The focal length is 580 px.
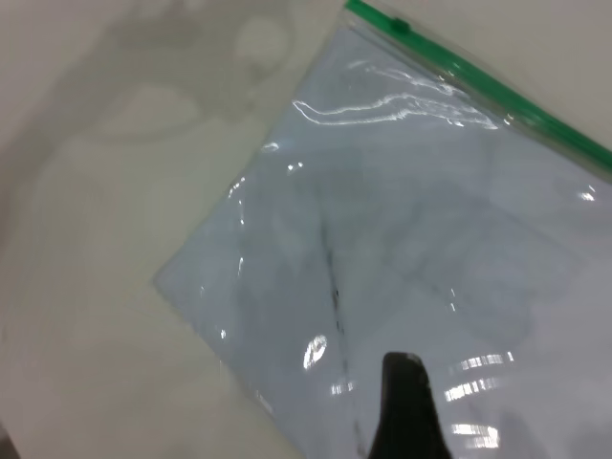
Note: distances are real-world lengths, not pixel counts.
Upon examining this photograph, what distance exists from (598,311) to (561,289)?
0.019 meters

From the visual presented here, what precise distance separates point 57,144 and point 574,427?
16.58 inches

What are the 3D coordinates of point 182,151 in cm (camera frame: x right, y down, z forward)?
(-8.7, -6.1, 43.0)

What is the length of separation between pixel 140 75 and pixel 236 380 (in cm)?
26.3

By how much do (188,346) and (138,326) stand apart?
44 mm

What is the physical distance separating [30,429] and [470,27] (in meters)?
0.395

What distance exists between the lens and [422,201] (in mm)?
346

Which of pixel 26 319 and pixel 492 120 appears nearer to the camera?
pixel 492 120

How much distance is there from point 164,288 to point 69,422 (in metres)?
0.108

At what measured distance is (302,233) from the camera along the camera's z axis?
1.210 feet

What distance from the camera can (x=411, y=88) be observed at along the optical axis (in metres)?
0.372

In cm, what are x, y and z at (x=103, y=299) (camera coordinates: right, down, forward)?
(-13.9, 4.6, 41.3)

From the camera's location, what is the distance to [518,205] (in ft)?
1.062

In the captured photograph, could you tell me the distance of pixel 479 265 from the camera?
1.052 feet

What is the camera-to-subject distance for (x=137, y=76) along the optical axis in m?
0.472

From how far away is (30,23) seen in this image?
54.9cm

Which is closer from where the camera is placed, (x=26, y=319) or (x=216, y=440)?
(x=216, y=440)

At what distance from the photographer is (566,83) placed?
1.106 ft

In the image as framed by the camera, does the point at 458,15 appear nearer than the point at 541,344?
No

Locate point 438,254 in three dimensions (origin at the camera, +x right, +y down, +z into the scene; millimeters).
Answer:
(78, 12, 331)

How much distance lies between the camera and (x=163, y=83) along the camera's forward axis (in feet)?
1.503
